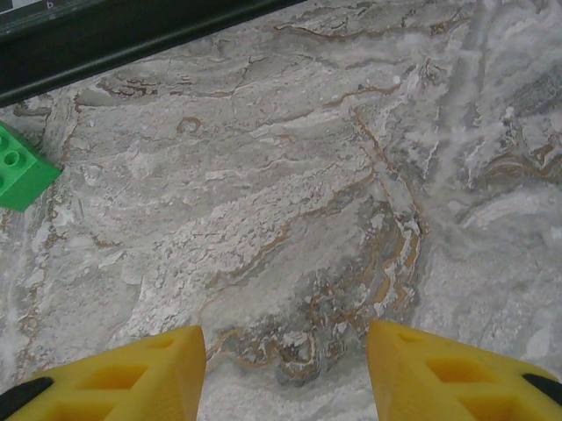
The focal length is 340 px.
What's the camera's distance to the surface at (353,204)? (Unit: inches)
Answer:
7.1
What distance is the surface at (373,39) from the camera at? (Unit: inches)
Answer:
8.1
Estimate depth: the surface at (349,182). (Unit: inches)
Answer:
7.2
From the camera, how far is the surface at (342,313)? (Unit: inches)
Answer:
6.6
